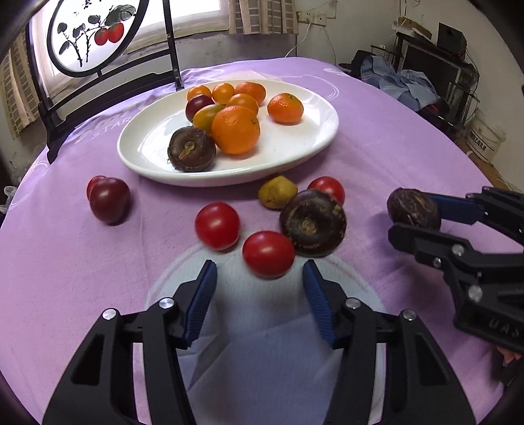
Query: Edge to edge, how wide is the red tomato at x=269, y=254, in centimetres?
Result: 3.1 centimetres
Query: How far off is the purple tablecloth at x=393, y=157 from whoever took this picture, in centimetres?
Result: 19.3 centimetres
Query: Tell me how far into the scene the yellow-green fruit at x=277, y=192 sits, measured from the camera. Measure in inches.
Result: 5.5 inches
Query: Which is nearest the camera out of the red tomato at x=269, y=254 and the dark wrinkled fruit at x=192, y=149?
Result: the red tomato
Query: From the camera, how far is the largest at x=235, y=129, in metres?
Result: 0.158 metres
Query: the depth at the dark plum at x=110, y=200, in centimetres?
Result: 13.2 centimetres
